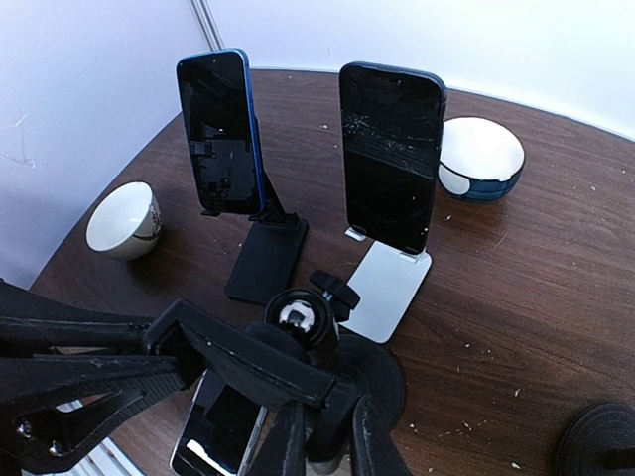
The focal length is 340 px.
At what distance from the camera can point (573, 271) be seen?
0.978 ft

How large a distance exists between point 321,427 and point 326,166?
1.344 ft

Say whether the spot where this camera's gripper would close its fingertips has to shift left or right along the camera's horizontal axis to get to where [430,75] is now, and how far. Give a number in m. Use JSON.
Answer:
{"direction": "right", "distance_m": 0.059}

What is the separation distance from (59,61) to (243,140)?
0.51m

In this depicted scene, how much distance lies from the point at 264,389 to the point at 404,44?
2.016 feet

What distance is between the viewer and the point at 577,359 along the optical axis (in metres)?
0.25

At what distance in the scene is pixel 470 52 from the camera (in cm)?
48.0

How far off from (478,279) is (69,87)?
0.73m

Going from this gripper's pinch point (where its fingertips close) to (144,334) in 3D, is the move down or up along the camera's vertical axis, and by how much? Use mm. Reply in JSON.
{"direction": "up", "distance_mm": 20}

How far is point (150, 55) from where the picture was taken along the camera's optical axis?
0.60 m

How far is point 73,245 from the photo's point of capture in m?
0.48

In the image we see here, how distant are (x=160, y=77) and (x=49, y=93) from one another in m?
0.27

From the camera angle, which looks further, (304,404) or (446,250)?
(446,250)

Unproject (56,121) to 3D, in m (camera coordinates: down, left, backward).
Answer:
(-0.213, 0.495, -0.465)

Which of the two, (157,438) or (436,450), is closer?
(436,450)

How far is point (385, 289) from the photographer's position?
13.01 inches

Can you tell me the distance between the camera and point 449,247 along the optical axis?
0.35 meters

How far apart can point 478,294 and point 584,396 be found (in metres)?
0.15

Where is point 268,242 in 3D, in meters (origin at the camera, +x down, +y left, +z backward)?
(0.008, 0.063, -0.392)

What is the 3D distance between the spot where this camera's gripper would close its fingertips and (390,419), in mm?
198

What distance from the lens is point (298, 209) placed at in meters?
0.42

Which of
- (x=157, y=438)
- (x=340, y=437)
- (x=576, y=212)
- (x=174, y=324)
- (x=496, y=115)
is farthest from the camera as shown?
(x=496, y=115)

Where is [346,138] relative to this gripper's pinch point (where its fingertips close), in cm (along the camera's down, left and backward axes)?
(-12.4, -1.6, -14.0)

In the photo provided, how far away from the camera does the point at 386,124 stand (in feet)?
0.67

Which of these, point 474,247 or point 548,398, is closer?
point 548,398

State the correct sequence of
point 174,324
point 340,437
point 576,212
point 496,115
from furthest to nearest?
point 496,115 > point 576,212 > point 174,324 > point 340,437

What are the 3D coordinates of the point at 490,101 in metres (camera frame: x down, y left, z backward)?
(-0.227, -0.285, -0.490)
